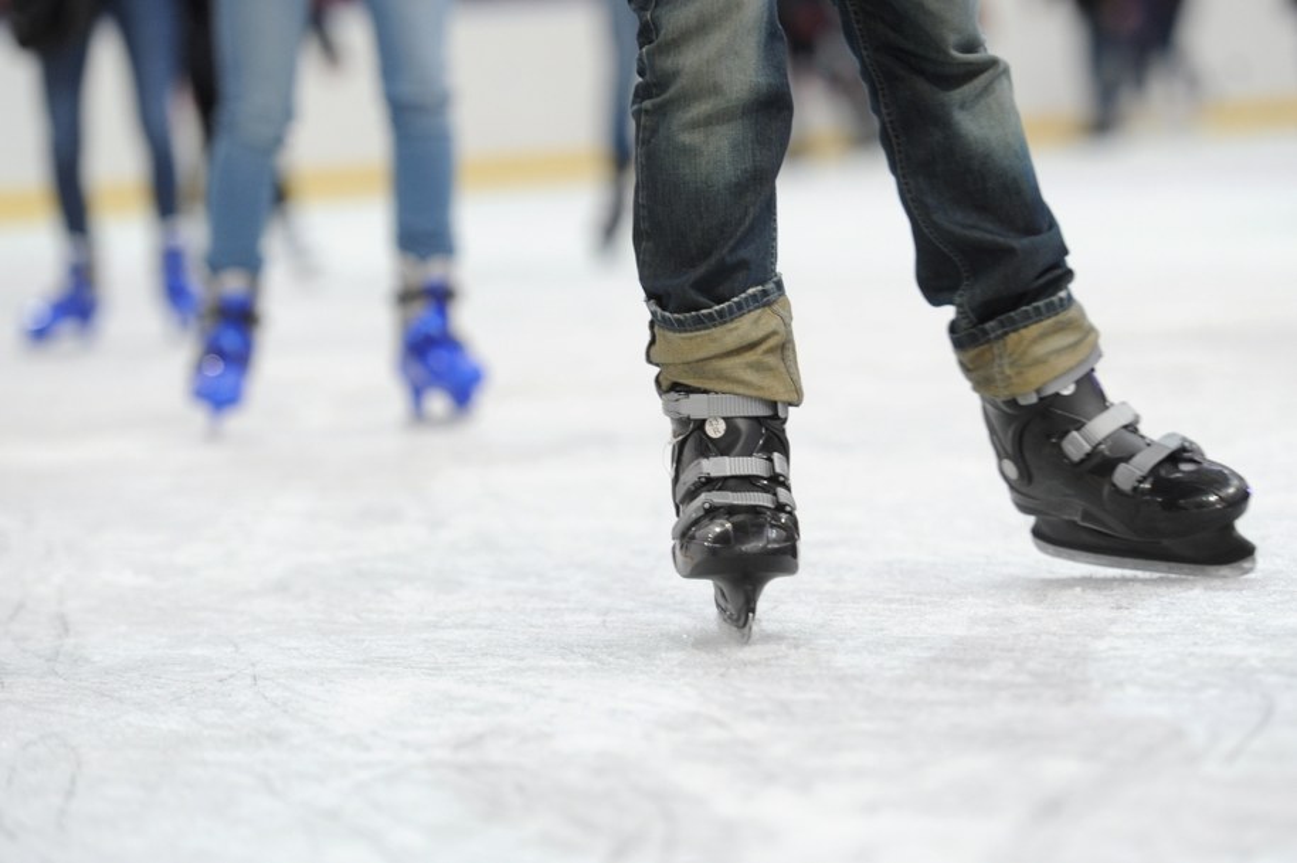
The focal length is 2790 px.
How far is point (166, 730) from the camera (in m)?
2.185
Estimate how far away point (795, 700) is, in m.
2.150
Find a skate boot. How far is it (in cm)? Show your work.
Pixel: (1116, 485)
Opposite edges: (985, 417), (1252, 556)
Size in the image = √((1252 − 985)² + (556 − 417)²) = 301 px
Real size ≈ 26.9 cm
Depth = focal length × real size ÷ size in the image = 2790 × 26.9 ÷ 301 = 249.3 cm
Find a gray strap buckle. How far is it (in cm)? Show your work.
Pixel: (719, 405)
Opposite edges: (662, 404), (787, 408)
Size in the image = √((787 − 662)² + (408 − 404)²) = 125 px
Real size ≈ 10.7 cm
Depth = focal length × real size ÷ size in the image = 2790 × 10.7 ÷ 125 = 238.8 cm
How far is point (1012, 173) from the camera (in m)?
2.494
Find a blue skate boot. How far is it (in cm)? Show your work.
Pixel: (434, 347)
Opposite edges: (418, 288), (458, 411)
Size in the image = √((458 − 418)² + (411 − 288)²) = 129 px
Real size ≈ 17.8 cm
Depth = focal length × real size ÷ size in the image = 2790 × 17.8 ÷ 129 = 385.0 cm
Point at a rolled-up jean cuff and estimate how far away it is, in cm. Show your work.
Pixel: (732, 356)
Opposite edges: (648, 357), (795, 354)
Size in the image = √((795 − 648)² + (357 − 354)²) = 147 px
Real size ≈ 12.6 cm
Depth = focal length × real size ÷ size in the image = 2790 × 12.6 ÷ 147 = 239.1 cm
